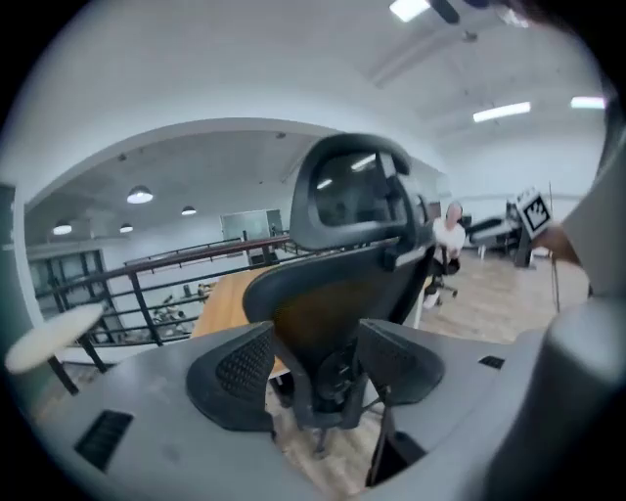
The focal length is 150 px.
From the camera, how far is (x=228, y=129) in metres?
1.148

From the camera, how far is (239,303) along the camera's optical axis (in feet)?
2.366

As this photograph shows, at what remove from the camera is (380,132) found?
74.22 inches

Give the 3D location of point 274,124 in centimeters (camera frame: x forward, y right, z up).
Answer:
(126.6, -43.1, 132.0)

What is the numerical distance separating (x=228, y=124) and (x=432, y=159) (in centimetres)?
423.1

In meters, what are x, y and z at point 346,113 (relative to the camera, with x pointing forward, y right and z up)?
(1.617, 0.446, 1.915)

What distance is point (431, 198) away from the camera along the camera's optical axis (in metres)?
3.705

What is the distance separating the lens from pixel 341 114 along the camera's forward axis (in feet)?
5.166

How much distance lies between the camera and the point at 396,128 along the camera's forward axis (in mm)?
2137

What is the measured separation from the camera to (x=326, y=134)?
1.592m

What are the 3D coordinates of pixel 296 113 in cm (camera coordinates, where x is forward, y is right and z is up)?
(129.2, -20.1, 149.7)

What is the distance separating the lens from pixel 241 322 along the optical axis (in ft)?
1.826

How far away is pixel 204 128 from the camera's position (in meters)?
1.004
